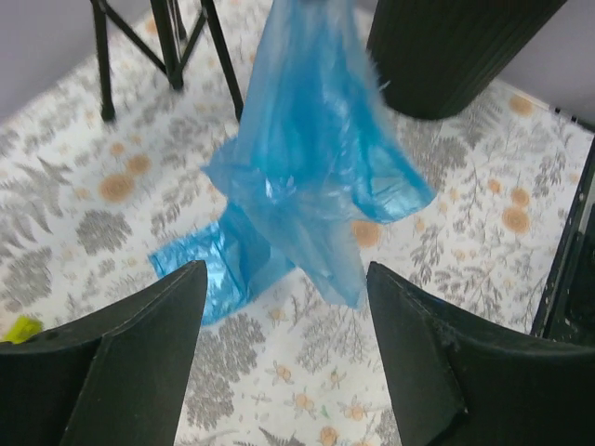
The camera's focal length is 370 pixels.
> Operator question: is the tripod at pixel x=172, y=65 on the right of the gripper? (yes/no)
No
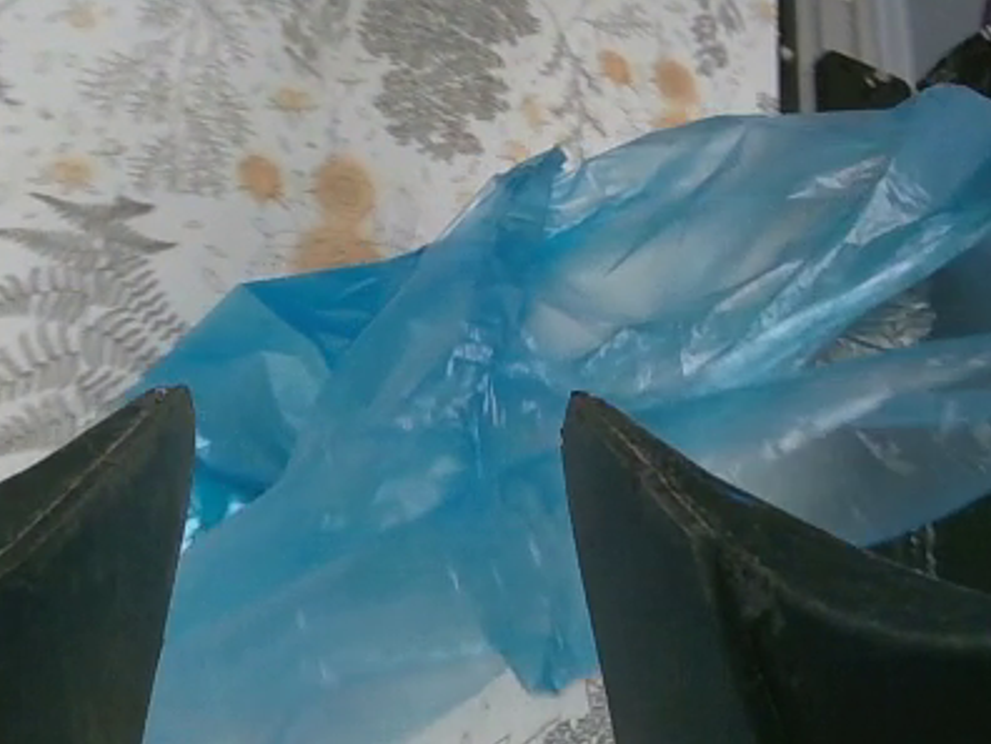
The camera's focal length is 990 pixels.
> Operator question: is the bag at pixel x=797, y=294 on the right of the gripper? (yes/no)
Yes
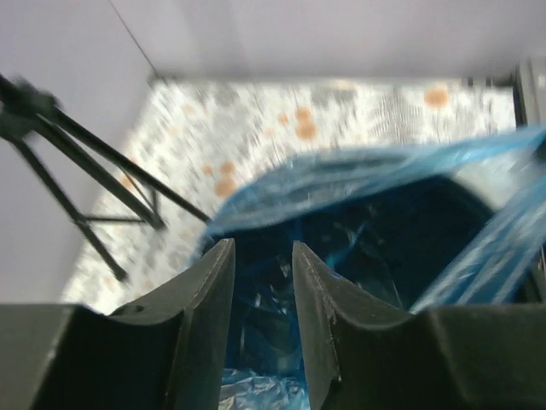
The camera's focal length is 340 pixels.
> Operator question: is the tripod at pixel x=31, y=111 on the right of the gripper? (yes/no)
No
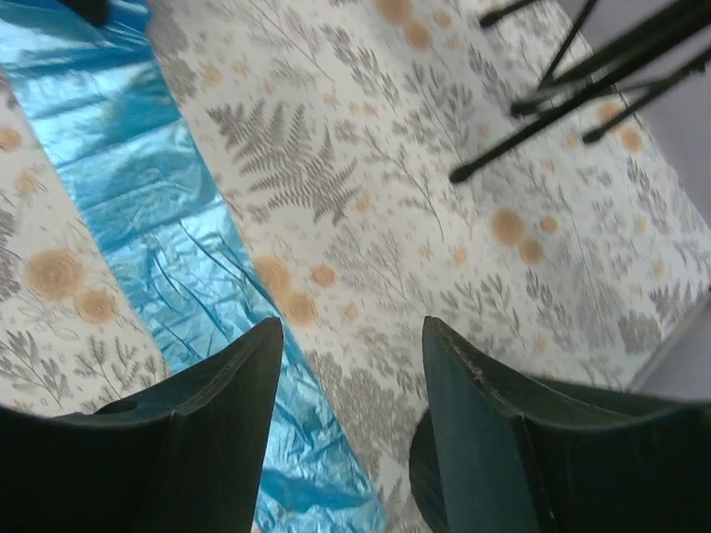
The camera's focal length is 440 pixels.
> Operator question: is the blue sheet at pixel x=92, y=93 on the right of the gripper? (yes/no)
No
